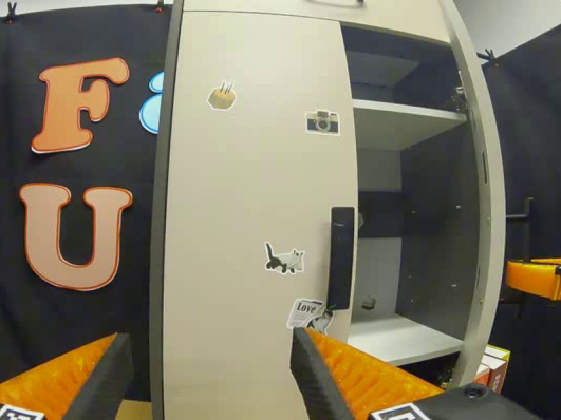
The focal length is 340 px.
- distance from camera to point [104, 300]: 79.2 centimetres
- point [256, 137] distance to camera: 43.5 centimetres
- point [212, 228] depth from viewpoint: 41.8 centimetres
